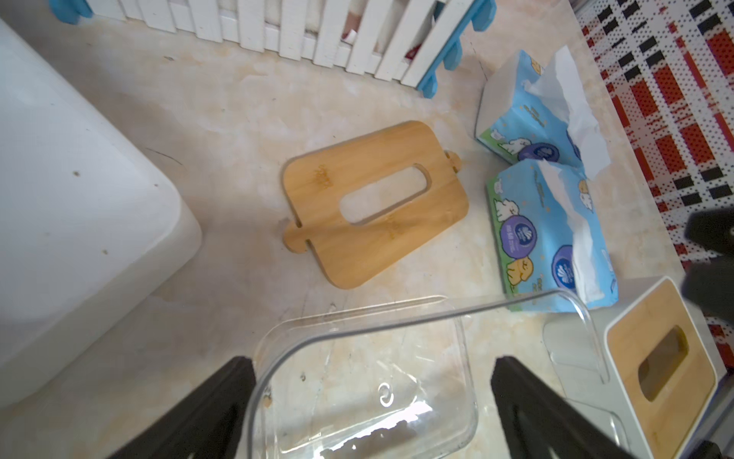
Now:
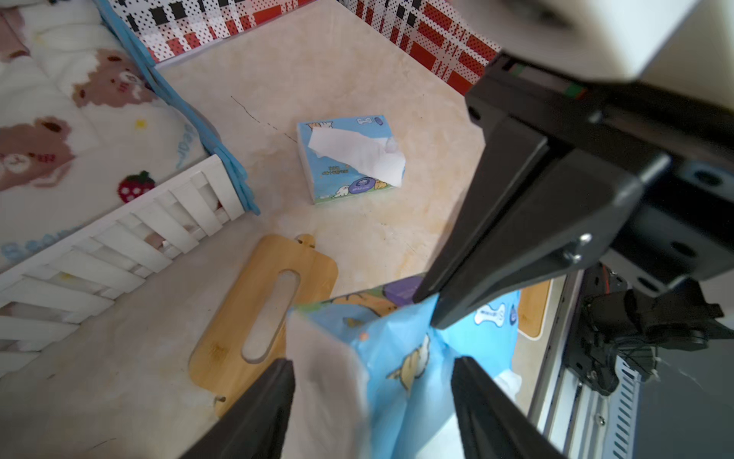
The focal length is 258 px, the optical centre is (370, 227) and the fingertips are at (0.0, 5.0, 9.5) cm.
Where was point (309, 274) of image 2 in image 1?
[439, 190]
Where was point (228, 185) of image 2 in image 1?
[441, 42]
